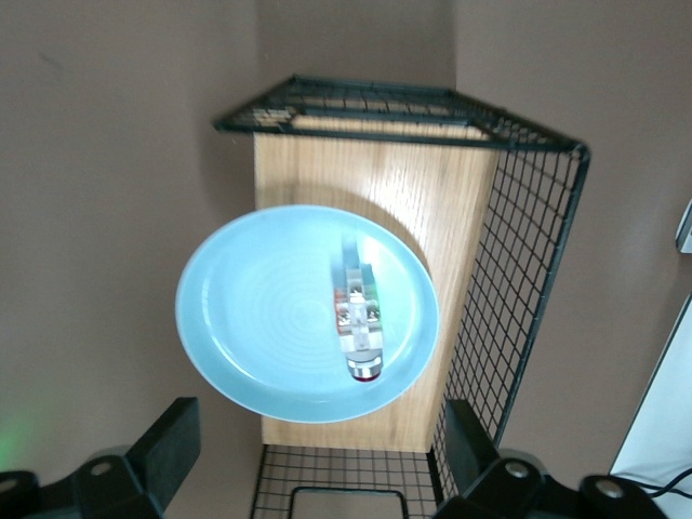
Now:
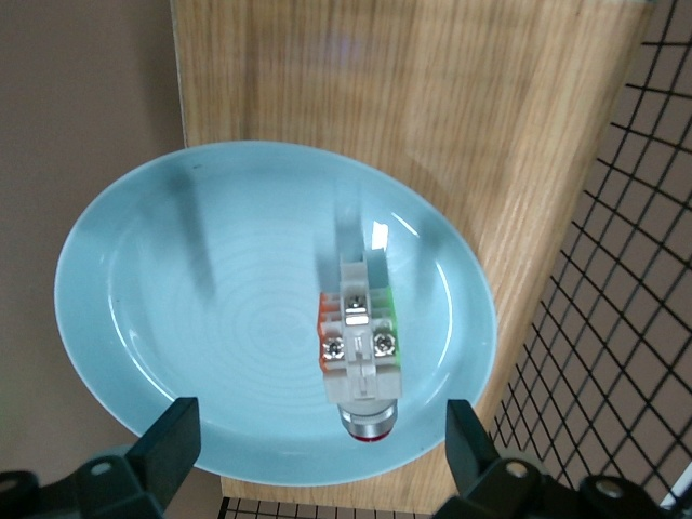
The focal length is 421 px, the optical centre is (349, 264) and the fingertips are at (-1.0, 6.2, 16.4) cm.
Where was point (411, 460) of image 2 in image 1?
[395, 399]
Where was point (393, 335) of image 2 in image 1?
[377, 310]
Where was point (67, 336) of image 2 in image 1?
[180, 323]
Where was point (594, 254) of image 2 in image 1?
[489, 261]
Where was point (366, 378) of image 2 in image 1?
[363, 335]
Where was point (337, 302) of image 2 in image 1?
[345, 292]
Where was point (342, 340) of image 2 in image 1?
[349, 313]
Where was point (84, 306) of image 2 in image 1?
[190, 304]
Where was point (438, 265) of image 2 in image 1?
[404, 272]
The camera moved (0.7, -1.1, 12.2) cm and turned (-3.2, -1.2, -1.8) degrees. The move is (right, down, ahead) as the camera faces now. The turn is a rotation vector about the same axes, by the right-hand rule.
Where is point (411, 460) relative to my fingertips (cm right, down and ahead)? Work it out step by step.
Same point in image 1: (395, 399)
Lens distortion: small
Without the rotation = (395, 399) rotated by (3.2, 1.2, 1.8) degrees = (399, 375)
Disparity in y = 375 - 460 = -85 px
Pixels from centre = 375 - 264 = 111 px
Depth = (focal length · move down - pixels from centre · move ahead) / disparity = (421 · (-1.1) - 111 · 12.2) / (-85) = (-463.1 - 1354.2) / (-85) = -1817.3 / (-85) = 21.4 cm
Right of the camera = (x - centre x) · depth / focal length = (411 - 349) · 21.4 / 421 = 3.2 cm
Down from the camera = (y - centre y) · depth / focal length = (460 - 264) · 21.4 / 421 = 10.0 cm
From the fingertips = (right, down, depth) - fingertips = (3.2, 10.0, 21.4) - (-1.0, 6.2, 16.4) = (4.2, 3.8, 5.0) cm
Between the fingers? no
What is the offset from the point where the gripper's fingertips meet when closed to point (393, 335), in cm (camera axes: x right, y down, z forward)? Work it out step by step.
Same point in image 1: (377, 310)
Lens distortion: small
Without the rotation = (377, 310) rotated by (3.2, 1.2, 1.8) degrees = (385, 287)
Disparity in y = 287 - 335 = -48 px
Pixels from centre = 287 - 264 = 23 px
Depth = (focal length · move down - pixels from centre · move ahead) / disparity = (421 · (-1.1) - 23 · 12.2) / (-48) = (-463.1 - 280.6) / (-48) = -743.7 / (-48) = 15.5 cm
Right of the camera = (x - centre x) · depth / focal length = (393 - 349) · 15.5 / 421 = 1.6 cm
Down from the camera = (y - centre y) · depth / focal length = (335 - 264) · 15.5 / 421 = 2.6 cm
From the fingertips = (right, down, depth) - fingertips = (1.6, 2.6, 15.5) - (-1.0, 6.2, 16.4) = (2.6, -3.6, -0.9) cm
Between the fingers? no
